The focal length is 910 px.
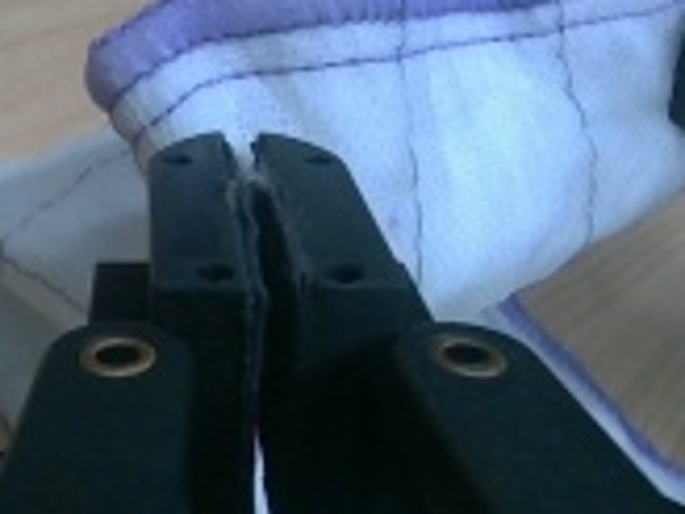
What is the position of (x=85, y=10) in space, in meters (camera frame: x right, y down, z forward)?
(-0.069, -0.067, 0.234)

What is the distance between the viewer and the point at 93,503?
0.183 feet

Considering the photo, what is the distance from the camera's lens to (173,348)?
0.070 meters

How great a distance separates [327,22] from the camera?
0.111 m

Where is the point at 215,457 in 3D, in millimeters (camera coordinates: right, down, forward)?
(-11, 17, 78)

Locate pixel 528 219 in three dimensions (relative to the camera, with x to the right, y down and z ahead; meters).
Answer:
(0.026, -0.006, 0.142)

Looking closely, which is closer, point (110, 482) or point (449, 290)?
point (110, 482)

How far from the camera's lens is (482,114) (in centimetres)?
13.2

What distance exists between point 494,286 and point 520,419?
0.242ft

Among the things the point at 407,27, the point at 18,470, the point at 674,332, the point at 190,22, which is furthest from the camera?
the point at 674,332

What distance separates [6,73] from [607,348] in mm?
170

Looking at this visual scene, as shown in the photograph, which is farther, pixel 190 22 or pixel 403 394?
pixel 190 22

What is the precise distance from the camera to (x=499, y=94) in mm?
141

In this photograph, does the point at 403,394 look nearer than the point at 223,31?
Yes

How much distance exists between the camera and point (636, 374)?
25.7 centimetres

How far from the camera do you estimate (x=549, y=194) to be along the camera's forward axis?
15.0 centimetres

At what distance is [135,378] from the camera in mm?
68

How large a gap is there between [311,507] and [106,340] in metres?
0.024

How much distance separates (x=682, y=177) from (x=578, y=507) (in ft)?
0.421

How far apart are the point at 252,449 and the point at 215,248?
0.018 metres

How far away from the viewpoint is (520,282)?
15.1 cm

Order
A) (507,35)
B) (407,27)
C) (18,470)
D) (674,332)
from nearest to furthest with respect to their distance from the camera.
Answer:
(18,470) < (407,27) < (507,35) < (674,332)
